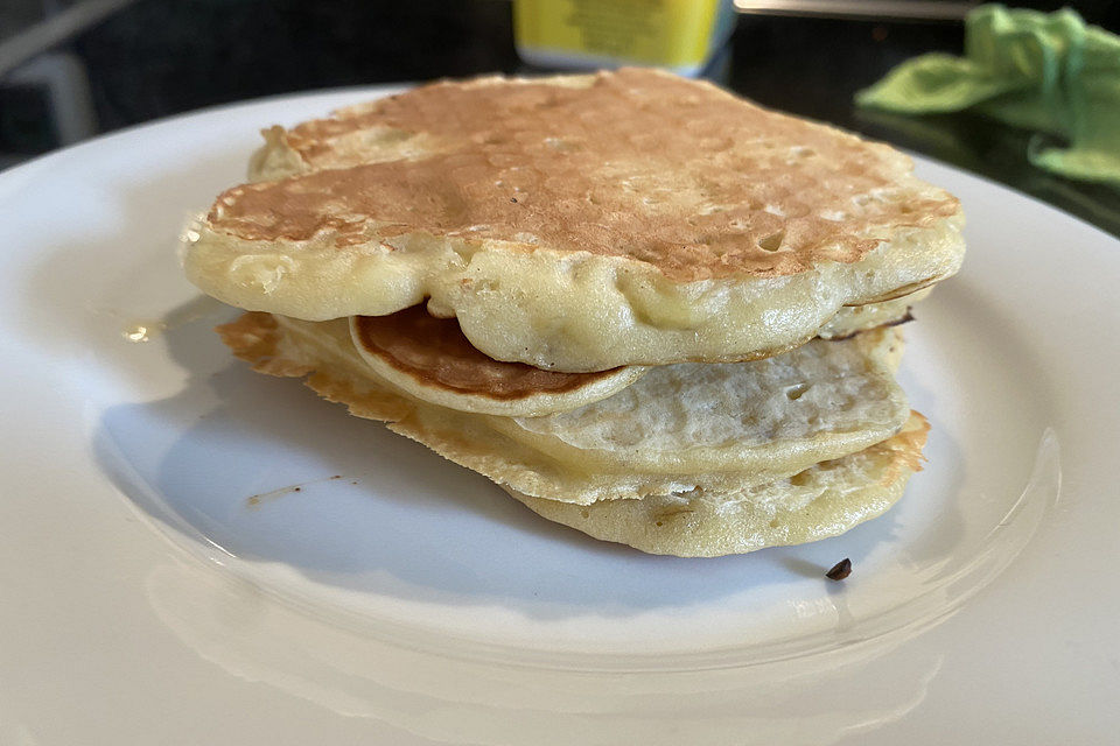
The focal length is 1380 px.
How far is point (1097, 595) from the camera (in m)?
0.21
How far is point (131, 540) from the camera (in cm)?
21.4
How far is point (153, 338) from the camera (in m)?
0.27
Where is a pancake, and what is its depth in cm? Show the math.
Pixel: (575, 220)
Edges: (208, 215), (954, 226)
Apparent size = √((954 - 208)² + (226 - 215)²) = 746 px
Actual size ≈ 12.5 cm
Depth = focal length × actual size / apparent size = 1380 × 12.5 / 746 = 23.1 cm
